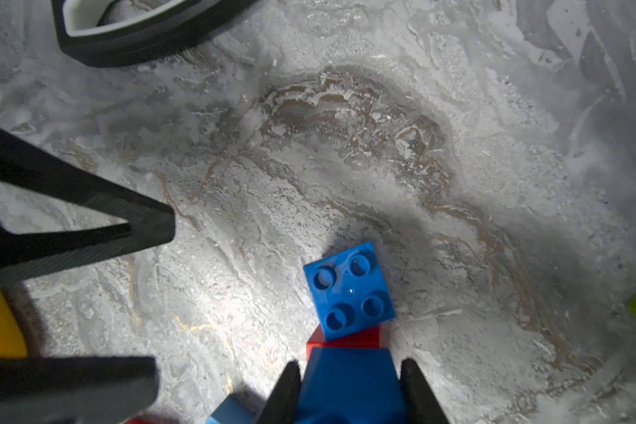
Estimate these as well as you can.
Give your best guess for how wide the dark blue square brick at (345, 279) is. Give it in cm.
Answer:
3.0 cm.
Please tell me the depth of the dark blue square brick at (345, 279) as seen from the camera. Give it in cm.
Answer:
12.1 cm.
